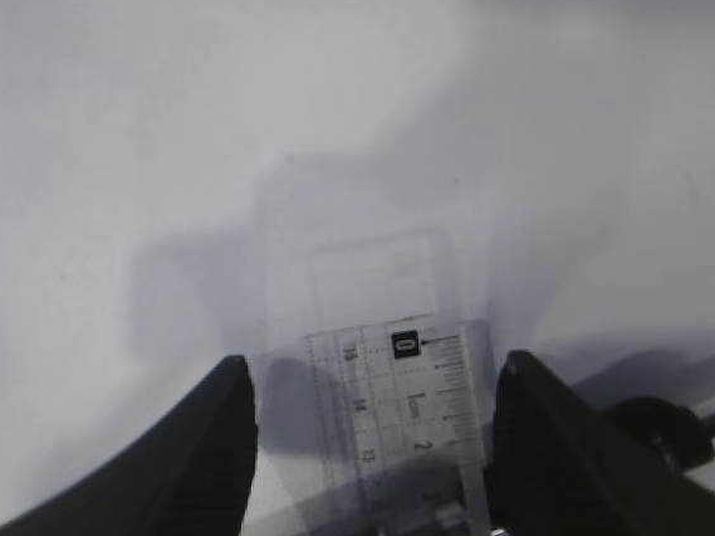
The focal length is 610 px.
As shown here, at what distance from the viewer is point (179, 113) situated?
4.95 inches

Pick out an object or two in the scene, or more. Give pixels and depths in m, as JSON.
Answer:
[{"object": "ruler", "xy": [400, 404], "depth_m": 0.131}]

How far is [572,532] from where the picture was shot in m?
0.081

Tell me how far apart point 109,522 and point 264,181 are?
0.074m

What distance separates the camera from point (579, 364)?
12.9 cm

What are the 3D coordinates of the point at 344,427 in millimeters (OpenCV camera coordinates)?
(-3, 34, 132)

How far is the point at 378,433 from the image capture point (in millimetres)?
132

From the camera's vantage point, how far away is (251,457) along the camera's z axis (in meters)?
0.116

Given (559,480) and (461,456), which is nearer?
(559,480)

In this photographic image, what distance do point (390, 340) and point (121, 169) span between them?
6.6 cm

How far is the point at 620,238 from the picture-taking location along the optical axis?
0.411 ft

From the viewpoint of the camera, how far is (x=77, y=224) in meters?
0.129

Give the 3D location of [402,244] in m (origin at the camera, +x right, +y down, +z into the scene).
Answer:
(0.009, -0.005, 0.127)

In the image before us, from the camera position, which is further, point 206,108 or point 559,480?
point 206,108

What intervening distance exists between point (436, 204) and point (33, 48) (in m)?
0.087

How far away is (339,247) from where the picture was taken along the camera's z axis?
128 millimetres
